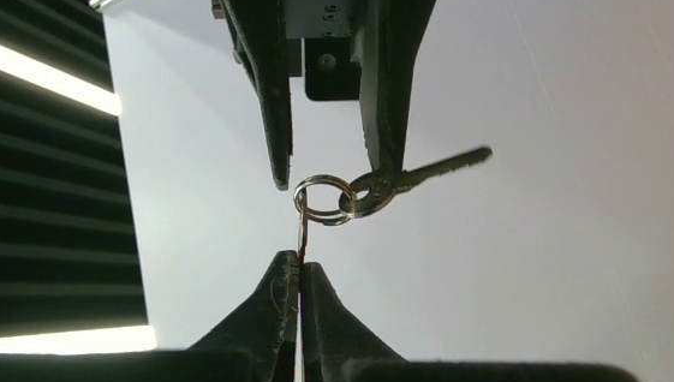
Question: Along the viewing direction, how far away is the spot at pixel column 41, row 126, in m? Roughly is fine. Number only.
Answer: 2.57

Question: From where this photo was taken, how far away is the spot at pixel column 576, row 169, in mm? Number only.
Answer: 649

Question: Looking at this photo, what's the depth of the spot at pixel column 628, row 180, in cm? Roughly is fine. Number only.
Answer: 63

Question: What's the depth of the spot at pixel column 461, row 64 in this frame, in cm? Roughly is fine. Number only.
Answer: 72

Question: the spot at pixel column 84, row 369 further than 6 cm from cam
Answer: Nope.

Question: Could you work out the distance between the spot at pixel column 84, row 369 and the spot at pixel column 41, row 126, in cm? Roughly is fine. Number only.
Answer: 296

